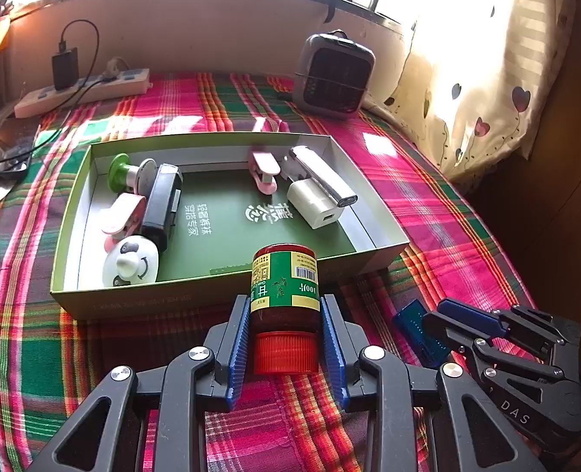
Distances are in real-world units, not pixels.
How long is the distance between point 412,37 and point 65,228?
0.688 meters

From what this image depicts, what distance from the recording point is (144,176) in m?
0.176

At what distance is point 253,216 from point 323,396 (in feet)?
0.475

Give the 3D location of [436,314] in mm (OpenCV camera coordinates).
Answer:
(99, 53, 155)

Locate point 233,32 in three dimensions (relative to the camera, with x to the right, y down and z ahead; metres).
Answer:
(-0.109, -0.401, 0.401)

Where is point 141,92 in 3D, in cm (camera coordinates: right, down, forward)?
(-23.4, -22.9, 32.6)

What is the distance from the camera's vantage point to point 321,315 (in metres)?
0.110

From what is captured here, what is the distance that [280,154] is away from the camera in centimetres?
26.3

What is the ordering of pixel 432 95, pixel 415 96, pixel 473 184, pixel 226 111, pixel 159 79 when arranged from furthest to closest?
1. pixel 473 184
2. pixel 415 96
3. pixel 432 95
4. pixel 159 79
5. pixel 226 111

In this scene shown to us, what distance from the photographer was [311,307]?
0.349ft

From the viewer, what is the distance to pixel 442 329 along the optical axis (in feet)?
0.490

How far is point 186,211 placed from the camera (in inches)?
7.85

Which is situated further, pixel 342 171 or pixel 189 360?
pixel 342 171

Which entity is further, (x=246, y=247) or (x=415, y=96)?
(x=415, y=96)

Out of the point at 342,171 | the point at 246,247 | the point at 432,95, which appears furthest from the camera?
the point at 432,95

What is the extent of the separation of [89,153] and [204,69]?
1.255 ft

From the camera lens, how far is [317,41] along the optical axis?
31.5 centimetres

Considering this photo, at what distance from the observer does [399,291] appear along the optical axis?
0.670 feet

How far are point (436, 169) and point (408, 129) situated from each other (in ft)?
0.528

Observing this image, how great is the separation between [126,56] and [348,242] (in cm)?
53.0

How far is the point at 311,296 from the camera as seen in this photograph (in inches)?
4.32

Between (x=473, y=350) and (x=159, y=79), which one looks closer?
(x=473, y=350)

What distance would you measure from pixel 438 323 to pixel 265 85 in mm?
484
